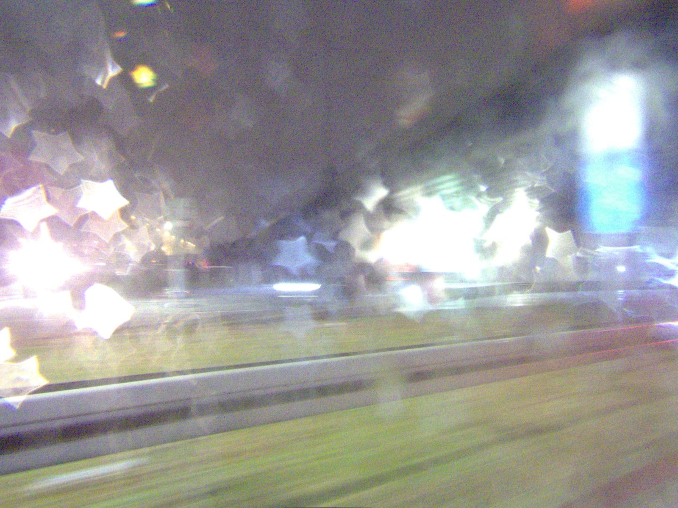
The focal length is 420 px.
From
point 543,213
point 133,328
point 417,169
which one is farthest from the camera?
point 543,213

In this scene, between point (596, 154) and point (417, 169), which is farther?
point (417, 169)

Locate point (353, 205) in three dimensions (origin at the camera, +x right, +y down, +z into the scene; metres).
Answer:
(1.02, -3.36, 29.85)

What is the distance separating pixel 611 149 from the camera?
5.10 m

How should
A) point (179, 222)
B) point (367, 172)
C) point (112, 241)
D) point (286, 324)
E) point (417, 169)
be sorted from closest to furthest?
point (286, 324)
point (179, 222)
point (417, 169)
point (367, 172)
point (112, 241)

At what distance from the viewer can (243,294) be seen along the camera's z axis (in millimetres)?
15735

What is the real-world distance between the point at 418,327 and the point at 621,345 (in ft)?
14.8

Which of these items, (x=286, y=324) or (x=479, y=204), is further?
(x=479, y=204)

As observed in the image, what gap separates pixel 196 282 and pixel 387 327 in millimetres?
17364

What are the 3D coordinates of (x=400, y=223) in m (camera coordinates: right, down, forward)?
(4.13, -1.95, 28.27)

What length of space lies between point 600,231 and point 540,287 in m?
8.07

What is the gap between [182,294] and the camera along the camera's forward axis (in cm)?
1464

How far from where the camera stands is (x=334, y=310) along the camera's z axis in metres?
9.05

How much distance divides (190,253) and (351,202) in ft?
87.4

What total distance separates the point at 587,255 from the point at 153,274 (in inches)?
1357

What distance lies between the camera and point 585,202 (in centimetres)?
538

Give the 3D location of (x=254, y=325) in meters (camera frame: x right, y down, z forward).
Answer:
(-1.59, 1.30, 7.82)

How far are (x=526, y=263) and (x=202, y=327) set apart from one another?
3119 cm

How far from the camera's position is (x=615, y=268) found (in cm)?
3669

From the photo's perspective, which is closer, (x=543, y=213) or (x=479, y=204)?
(x=479, y=204)

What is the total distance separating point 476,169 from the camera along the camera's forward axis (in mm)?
17436

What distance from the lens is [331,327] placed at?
7916 millimetres

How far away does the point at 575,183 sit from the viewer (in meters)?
5.44
